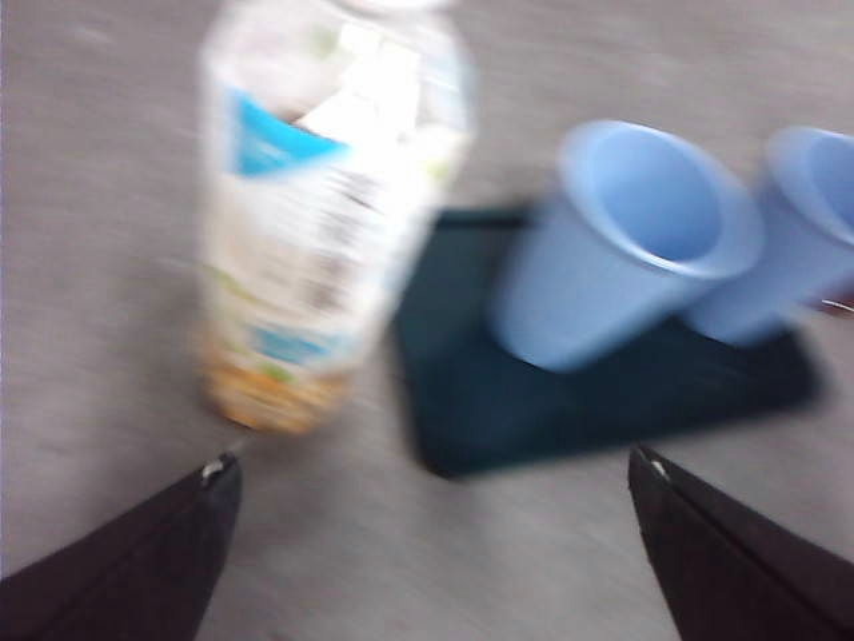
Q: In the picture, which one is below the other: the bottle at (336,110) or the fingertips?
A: The fingertips.
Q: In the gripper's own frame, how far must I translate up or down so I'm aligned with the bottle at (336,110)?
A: 0.068 m up.
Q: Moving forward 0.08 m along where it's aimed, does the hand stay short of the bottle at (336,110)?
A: No.
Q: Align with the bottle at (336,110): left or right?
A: Left.
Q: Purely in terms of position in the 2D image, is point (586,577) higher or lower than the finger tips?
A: Lower.
